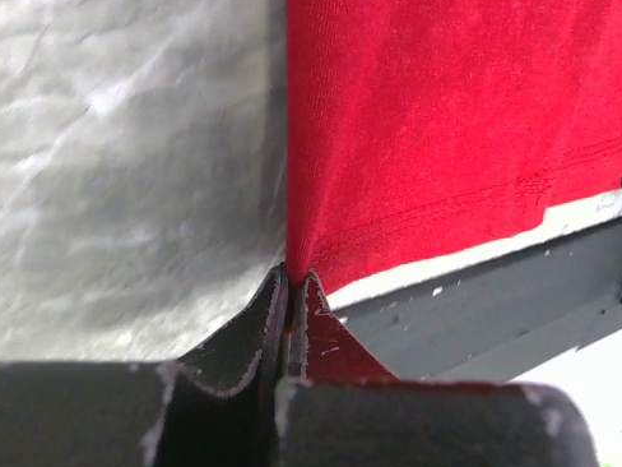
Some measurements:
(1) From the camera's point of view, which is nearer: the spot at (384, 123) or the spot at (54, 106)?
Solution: spot at (54, 106)
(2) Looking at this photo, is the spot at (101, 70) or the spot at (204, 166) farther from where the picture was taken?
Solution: spot at (204, 166)
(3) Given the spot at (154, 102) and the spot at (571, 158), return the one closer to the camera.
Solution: spot at (154, 102)
